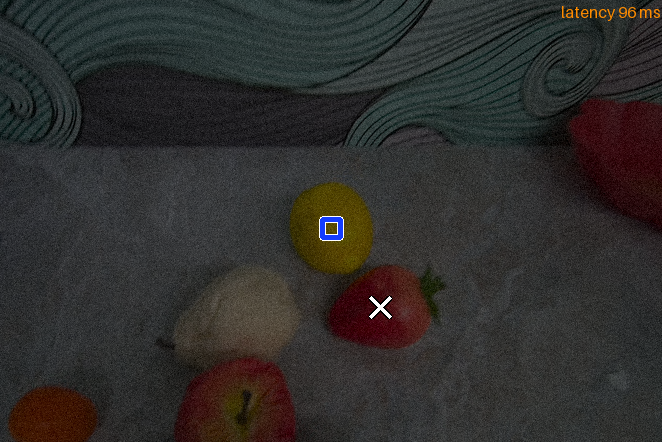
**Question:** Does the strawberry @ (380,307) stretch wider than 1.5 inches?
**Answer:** yes

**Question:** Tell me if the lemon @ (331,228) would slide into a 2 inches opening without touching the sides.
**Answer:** no

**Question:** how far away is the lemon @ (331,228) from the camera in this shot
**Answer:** 11.2 inches from the camera.

